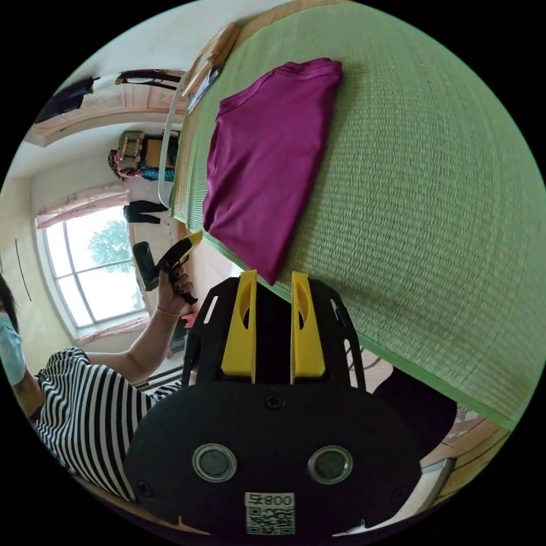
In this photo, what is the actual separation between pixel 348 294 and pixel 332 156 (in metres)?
0.203

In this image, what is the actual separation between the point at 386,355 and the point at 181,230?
436.0 centimetres

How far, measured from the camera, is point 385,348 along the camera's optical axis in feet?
0.574

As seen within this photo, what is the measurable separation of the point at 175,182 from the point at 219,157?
2.425 ft

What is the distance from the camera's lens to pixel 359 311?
0.652ft

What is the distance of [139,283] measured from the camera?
3327 mm

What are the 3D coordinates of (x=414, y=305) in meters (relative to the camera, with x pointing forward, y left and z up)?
(0.144, -0.169, -0.036)

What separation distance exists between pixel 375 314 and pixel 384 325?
0.019 meters

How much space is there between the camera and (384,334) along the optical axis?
0.574 feet

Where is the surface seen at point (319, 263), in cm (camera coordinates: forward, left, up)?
(23.7, -7.0, 1.5)

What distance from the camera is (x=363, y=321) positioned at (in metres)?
0.196

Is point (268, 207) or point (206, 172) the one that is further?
point (206, 172)

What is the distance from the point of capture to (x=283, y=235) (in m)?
0.273

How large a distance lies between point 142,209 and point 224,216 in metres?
3.705

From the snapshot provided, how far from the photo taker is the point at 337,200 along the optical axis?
20.2 centimetres

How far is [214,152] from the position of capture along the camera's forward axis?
1.208 feet

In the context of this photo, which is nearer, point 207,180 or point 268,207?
point 268,207

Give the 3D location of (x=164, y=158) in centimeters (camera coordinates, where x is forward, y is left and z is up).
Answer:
(76.8, 72.5, 77.0)

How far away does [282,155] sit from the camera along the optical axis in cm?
23.8

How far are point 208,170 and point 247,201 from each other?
0.218m

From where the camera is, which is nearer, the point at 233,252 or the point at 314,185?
the point at 314,185

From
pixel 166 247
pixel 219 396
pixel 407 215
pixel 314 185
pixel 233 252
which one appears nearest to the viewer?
pixel 219 396

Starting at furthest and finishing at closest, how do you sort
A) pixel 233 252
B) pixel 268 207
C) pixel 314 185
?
pixel 233 252, pixel 268 207, pixel 314 185
